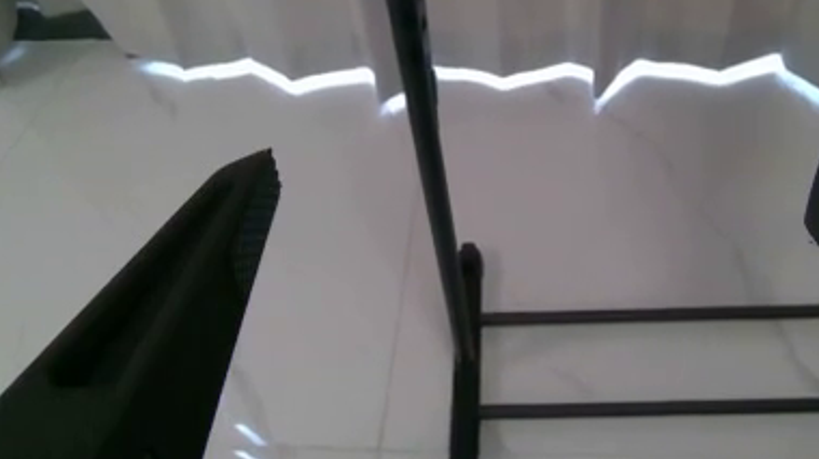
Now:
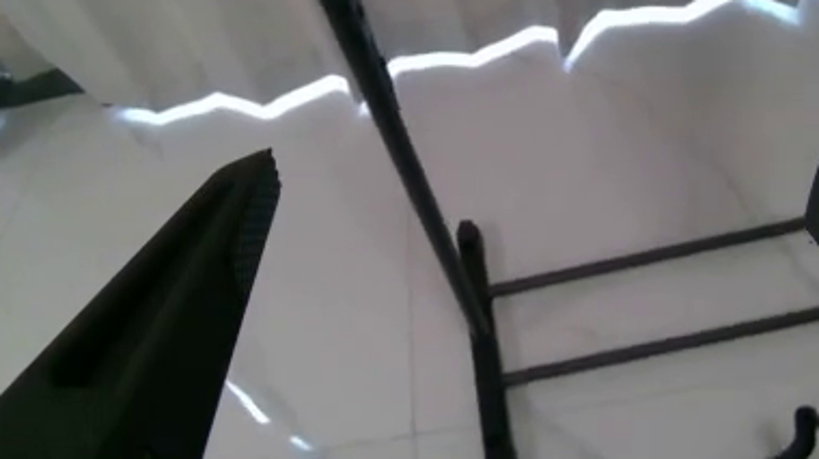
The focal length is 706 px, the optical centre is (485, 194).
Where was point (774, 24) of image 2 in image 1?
[806, 106]
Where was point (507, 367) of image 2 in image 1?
[485, 399]
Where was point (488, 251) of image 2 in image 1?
[486, 278]
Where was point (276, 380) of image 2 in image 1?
[249, 366]
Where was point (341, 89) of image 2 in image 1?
[370, 83]
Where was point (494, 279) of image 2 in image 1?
[487, 307]
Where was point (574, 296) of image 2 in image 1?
[564, 339]
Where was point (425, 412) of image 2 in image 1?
[394, 429]
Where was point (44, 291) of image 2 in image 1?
[29, 231]
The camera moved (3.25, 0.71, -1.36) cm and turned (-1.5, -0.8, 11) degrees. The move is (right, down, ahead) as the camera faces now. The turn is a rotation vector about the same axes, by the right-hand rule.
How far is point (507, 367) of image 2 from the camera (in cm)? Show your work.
Match in image 1: (485, 399)
Lens distortion: small
Corrected for the turn = (485, 399) rotated by (1.5, 0.8, -11) degrees = (532, 375)
Shift in x = 532 - 507 = 25 px
Pixels from centre = 532 - 485 = 47 px
Depth = (focal length · move right - pixels from centre · move ahead) / shift = (706 · 3.25 - 47 · (-1.36)) / 25 = (2294.5 - (-63.92)) / 25 = 2358.42 / 25 = 94.3 cm
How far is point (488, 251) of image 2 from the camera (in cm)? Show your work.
Match in image 1: (486, 278)
Lens distortion: small
Corrected for the turn = (486, 278) rotated by (1.5, 0.8, -11) degrees = (510, 257)
Shift in x = 510 - 488 = 22 px
Pixels from centre = 510 - 485 = 25 px
Depth = (focal length · move right - pixels from centre · move ahead) / shift = (706 · 3.25 - 25 · (-1.36)) / 22 = (2294.5 - (-34)) / 22 = 2328.5 / 22 = 105.8 cm
